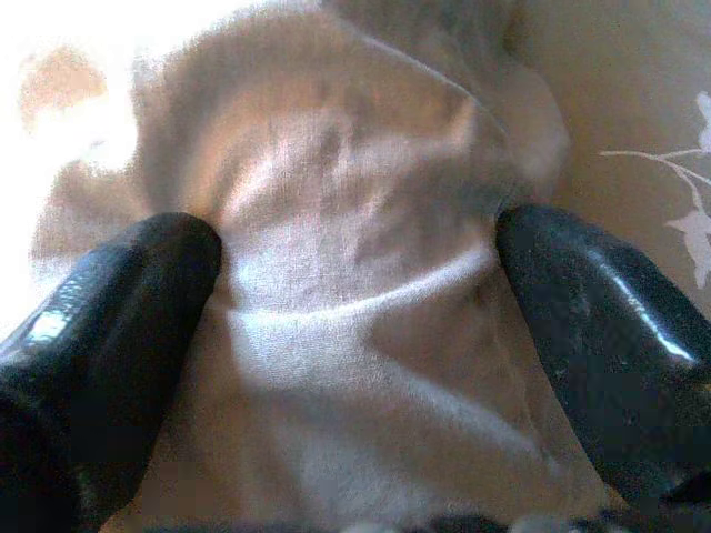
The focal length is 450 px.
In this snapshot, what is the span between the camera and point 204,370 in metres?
0.080

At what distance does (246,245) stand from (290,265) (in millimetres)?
11

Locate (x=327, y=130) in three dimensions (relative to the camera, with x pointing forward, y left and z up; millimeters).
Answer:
(87, 5, 25)

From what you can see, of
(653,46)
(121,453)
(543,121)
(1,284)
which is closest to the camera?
(121,453)

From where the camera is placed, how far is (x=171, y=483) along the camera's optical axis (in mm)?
72

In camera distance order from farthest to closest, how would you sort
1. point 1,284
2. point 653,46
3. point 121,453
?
point 653,46
point 1,284
point 121,453

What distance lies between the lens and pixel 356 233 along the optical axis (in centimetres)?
8.4

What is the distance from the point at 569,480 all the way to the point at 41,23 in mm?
139

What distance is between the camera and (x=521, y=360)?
90 millimetres

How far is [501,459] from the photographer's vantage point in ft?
0.246

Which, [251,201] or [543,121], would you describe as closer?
[251,201]

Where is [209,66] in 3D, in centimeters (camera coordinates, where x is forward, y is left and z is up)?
(8.5, 2.8, 3.7)

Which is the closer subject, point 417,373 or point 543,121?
point 417,373

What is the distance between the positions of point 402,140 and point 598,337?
0.050 meters

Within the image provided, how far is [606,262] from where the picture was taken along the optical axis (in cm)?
6.5

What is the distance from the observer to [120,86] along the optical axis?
0.288ft

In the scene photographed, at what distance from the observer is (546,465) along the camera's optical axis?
0.078m

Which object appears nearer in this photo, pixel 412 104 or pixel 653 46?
pixel 412 104

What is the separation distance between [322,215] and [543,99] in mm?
86

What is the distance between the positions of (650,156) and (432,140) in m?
0.108

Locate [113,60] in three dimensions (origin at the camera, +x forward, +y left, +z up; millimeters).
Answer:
(88, 47, 39)

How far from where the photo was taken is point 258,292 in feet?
0.280

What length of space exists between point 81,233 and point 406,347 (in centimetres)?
6.6
